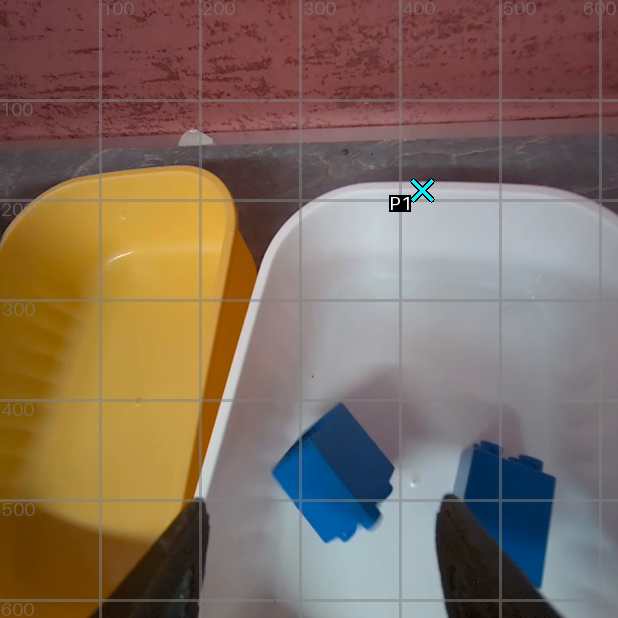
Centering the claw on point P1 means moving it 5.2 cm right and 5.9 cm up.
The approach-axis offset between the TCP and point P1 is 11.5 cm.
